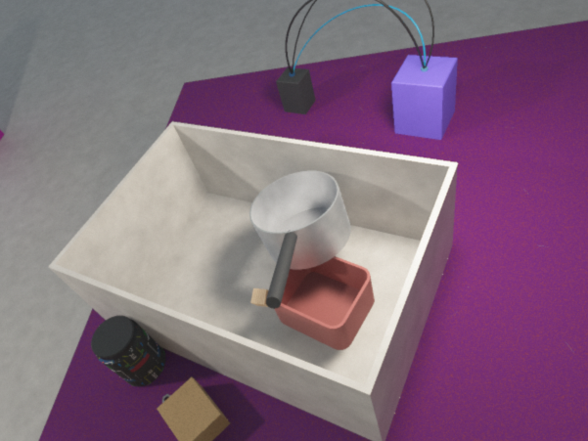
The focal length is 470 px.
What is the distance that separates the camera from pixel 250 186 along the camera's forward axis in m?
1.063

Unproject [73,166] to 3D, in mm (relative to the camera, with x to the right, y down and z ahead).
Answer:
(-1231, -300, 2580)

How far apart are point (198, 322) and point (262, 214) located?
29.4cm

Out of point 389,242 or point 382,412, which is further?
point 389,242

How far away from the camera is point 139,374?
32.80 inches

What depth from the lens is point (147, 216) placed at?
99.8 cm

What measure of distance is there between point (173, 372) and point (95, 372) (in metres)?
0.171

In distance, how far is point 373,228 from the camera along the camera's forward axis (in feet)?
3.222

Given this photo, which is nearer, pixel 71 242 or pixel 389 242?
pixel 71 242

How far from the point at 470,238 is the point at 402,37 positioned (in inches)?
80.49

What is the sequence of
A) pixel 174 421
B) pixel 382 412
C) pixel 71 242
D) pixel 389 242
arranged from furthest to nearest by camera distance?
pixel 389 242
pixel 71 242
pixel 174 421
pixel 382 412

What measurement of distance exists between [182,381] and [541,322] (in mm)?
635

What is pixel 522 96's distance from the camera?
3.772ft

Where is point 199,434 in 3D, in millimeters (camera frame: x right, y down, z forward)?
(-153, 344, 741)

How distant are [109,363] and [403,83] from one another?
818mm

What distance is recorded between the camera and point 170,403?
0.785 metres

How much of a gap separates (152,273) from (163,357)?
0.224 meters

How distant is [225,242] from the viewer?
1.055 meters

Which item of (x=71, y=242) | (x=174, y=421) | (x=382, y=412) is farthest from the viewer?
(x=71, y=242)

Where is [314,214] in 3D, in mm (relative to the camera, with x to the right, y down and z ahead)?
(41, -11, 945)

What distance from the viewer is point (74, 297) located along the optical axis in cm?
195.9

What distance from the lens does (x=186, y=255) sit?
41.49 inches

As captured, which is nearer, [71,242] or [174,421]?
[174,421]
